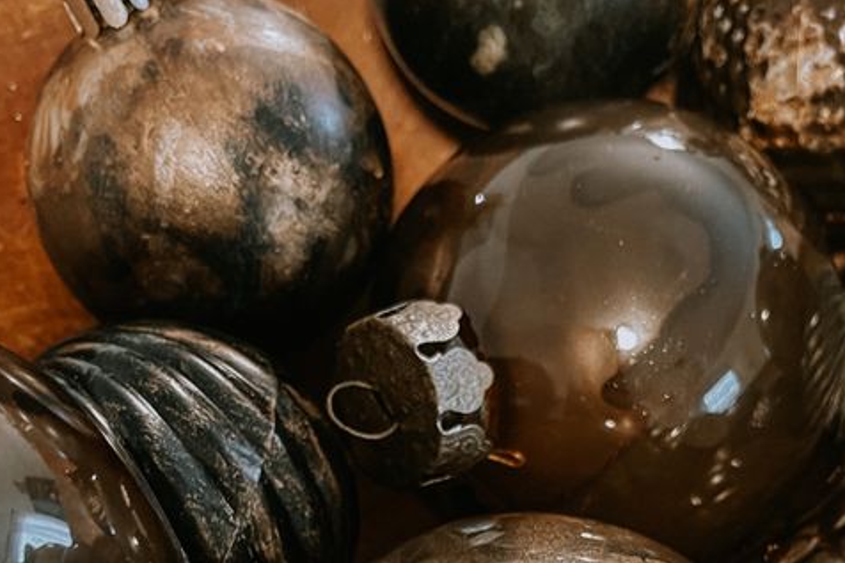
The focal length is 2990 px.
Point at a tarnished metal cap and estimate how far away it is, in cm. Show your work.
Pixel: (412, 395)
Edge pixels: (403, 302), (419, 482)
Span in pixels = sqrt((419 - 403)^2 + (482 - 302)^2) = 181 px
Actual span: about 2.2 cm
Depth = focal length * actual span / span in pixels = 2990 * 2.2 / 181 = 36.3 cm
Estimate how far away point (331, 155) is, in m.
0.401
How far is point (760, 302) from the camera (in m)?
0.375
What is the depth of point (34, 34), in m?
0.434
